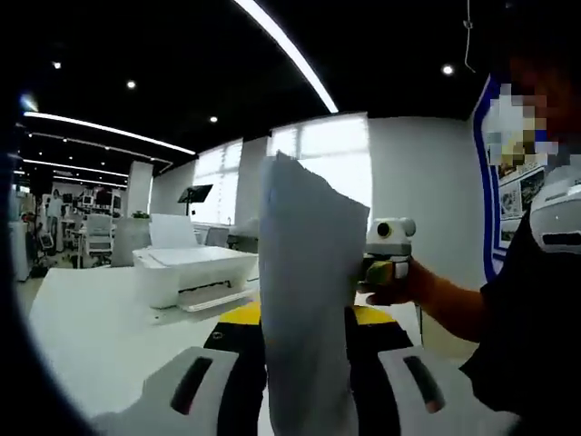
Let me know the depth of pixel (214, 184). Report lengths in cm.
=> The depth is 376 cm.
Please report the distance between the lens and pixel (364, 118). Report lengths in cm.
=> Its depth is about 253 cm.
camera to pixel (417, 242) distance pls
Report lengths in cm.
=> I'd estimate 213 cm.
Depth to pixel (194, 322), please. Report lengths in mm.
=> That's 376 mm.
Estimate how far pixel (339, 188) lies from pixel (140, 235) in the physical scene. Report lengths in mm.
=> ~2401 mm
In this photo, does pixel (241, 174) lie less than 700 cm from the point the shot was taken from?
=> yes
